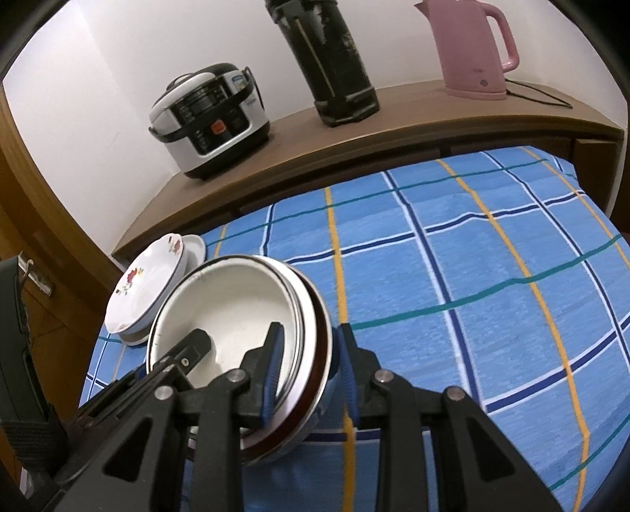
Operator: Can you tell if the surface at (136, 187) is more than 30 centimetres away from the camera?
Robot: yes
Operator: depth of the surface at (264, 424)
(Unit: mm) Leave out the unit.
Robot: 64
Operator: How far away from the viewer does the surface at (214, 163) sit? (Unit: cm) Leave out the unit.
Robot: 38.2
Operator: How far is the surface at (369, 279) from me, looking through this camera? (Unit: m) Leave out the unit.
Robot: 0.193
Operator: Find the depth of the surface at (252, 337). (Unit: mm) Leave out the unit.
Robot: 155
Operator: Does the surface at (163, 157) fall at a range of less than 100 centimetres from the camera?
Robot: yes
